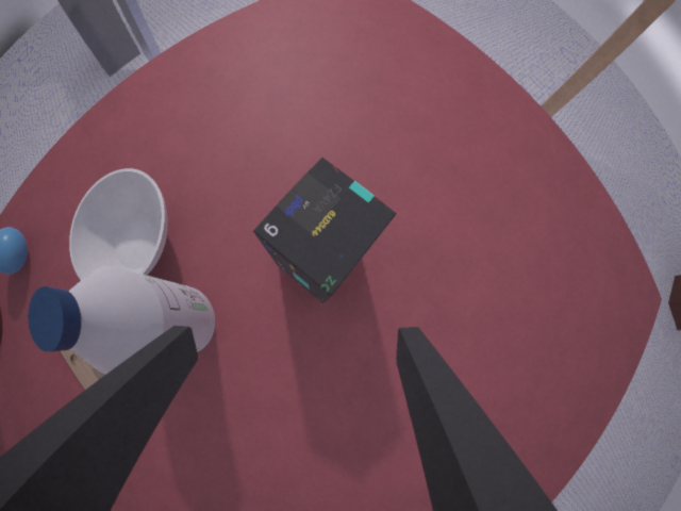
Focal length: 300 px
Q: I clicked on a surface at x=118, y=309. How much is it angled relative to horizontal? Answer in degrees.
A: Around 60°
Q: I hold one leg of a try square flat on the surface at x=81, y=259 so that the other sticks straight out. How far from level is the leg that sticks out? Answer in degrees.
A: Around 19°
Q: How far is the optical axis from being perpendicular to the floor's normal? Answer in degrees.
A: Around 78°
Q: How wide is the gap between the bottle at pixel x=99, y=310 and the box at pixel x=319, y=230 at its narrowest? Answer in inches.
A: Around 2.9 inches
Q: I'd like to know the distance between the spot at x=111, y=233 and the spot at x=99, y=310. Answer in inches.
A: Around 7.6 inches
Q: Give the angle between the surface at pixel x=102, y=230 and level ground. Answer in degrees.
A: Around 55°
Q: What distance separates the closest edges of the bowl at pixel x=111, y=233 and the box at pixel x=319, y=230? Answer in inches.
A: Around 3.8 inches
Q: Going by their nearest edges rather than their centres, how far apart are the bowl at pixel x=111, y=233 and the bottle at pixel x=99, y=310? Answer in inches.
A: Around 0.3 inches
